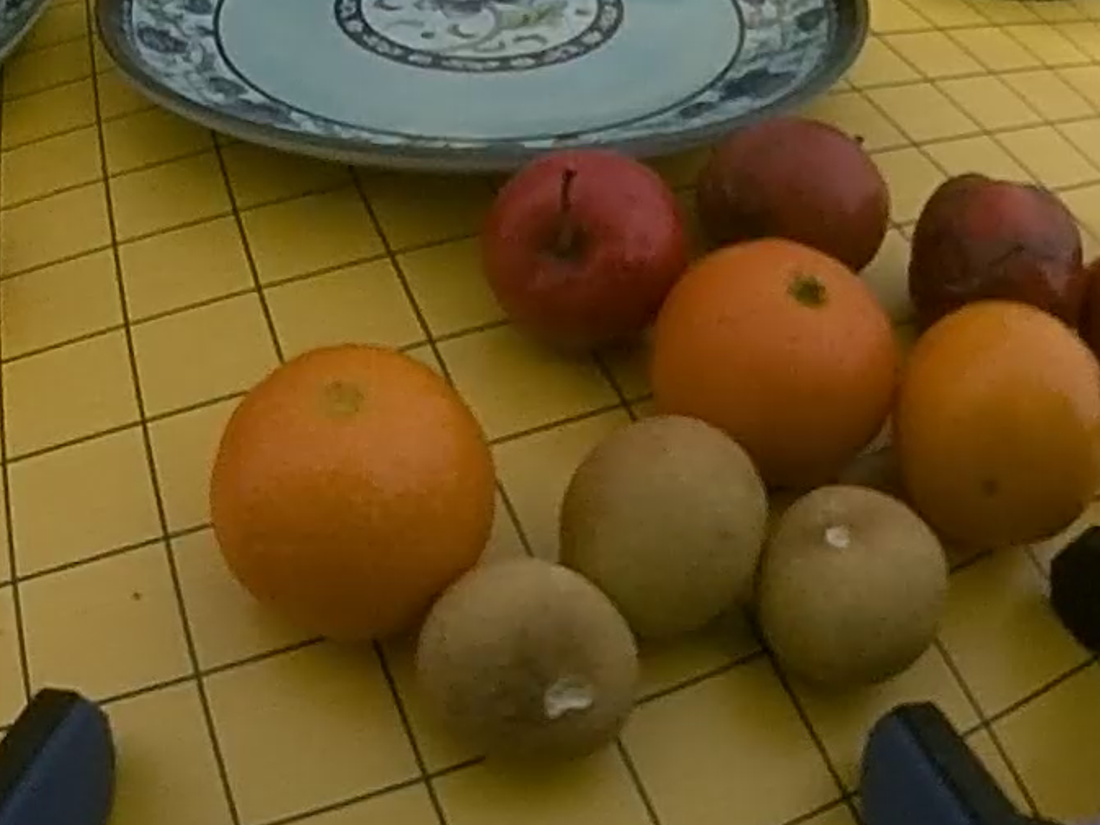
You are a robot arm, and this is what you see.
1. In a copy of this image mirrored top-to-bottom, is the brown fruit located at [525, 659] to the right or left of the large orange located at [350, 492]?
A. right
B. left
A
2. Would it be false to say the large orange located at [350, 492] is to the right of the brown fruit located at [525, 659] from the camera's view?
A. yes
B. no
A
